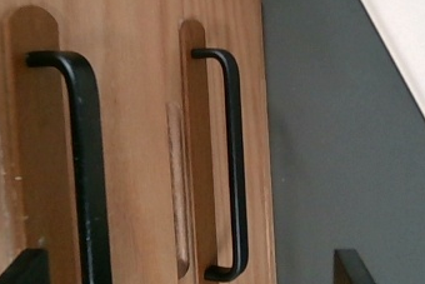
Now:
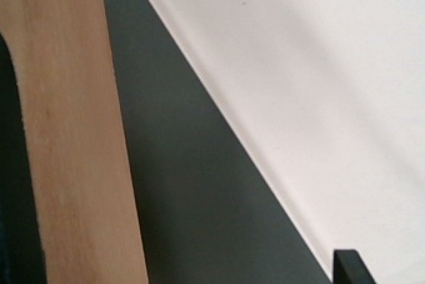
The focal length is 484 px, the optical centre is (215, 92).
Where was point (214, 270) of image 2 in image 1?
[377, 233]
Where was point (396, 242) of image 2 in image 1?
out of view
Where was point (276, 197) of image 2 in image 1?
out of view
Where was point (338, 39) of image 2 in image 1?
out of view
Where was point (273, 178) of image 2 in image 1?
out of view
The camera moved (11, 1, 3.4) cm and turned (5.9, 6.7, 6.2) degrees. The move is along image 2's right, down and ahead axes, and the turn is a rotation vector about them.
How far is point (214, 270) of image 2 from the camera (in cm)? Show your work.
Same point in image 1: (377, 233)
Lens distortion: small
Without the rotation = (377, 233) rotated by (-5.9, -6.7, -6.2) degrees = (337, 267)
Shift in x = 337 - 214 = 123 px
Pixels from centre = 337 - 215 = 122 px
Depth = (focal length · move right - pixels from centre · move ahead) / shift = (484 · 11 - 122 · 3.4) / 123 = (5324 - 414.8) / 123 = 4909.2 / 123 = 39.9 cm
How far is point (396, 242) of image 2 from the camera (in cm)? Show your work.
Same point in image 1: out of view, so can't triangulate
Estimated depth ≈ 33.3 cm
